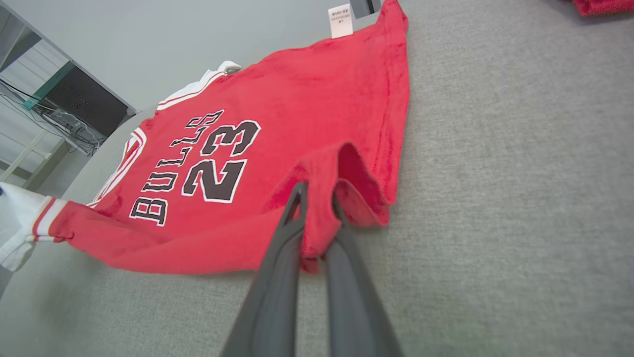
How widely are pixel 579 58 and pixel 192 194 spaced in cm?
31.0

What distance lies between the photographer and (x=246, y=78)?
0.331 m

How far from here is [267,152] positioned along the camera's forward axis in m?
0.212

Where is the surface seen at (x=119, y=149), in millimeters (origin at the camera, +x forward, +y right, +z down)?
(458, -377, -47)

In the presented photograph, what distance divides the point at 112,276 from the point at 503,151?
1.117ft

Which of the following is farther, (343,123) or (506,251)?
(343,123)

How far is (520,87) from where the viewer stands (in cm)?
14.8

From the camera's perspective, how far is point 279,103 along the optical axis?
248 millimetres

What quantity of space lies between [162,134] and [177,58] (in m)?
0.574

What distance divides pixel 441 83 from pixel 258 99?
185mm

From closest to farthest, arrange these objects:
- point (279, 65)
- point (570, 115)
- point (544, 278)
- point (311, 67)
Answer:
point (544, 278) < point (570, 115) < point (311, 67) < point (279, 65)

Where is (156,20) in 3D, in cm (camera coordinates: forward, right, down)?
(67.5, -45.5, -44.3)

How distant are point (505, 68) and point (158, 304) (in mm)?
312

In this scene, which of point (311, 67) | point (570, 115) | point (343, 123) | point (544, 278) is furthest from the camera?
point (311, 67)

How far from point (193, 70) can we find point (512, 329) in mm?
953

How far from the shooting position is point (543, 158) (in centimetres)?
12.1

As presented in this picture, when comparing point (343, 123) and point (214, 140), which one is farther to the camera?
point (214, 140)

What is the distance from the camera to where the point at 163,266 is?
0.177m

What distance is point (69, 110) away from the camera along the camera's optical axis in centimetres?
159.7

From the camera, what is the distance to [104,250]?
0.694 ft

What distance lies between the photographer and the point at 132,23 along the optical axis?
697 millimetres

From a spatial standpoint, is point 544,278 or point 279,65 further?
point 279,65

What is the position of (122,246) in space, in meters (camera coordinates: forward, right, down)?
(0.211, -0.173, 0.064)
